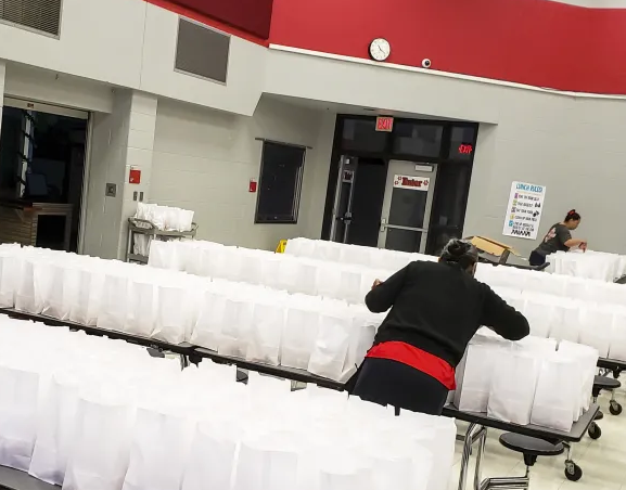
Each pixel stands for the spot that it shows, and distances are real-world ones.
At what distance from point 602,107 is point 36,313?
8970 millimetres

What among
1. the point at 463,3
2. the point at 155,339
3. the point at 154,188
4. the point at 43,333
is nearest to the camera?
the point at 43,333

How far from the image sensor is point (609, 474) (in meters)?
4.73

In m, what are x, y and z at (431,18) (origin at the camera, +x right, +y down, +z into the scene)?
(1.58, -3.03, 10.48)

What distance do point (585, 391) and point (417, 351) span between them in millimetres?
799

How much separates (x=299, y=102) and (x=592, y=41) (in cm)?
418

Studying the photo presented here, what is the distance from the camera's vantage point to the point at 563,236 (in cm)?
971

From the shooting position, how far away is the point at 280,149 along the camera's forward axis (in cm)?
1151

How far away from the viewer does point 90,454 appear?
197 centimetres

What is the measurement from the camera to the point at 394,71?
10440mm

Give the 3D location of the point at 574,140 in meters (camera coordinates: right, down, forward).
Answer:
(3.68, -1.47, 11.06)

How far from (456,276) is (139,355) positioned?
1.52 meters

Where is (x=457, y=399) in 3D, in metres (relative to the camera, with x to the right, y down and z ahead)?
(0.65, 0.70, 3.53)

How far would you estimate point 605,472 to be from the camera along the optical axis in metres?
4.76

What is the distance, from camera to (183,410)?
1.99m

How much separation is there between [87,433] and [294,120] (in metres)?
9.86

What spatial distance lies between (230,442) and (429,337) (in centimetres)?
172

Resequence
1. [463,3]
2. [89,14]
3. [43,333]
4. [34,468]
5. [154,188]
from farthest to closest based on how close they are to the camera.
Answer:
[463,3] > [154,188] > [89,14] > [43,333] > [34,468]

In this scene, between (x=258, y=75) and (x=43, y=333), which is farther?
(x=258, y=75)

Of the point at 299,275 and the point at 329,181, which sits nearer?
the point at 299,275

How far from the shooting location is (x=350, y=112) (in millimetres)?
11790

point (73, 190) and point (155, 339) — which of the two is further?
point (73, 190)

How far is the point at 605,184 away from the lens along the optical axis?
10942 millimetres
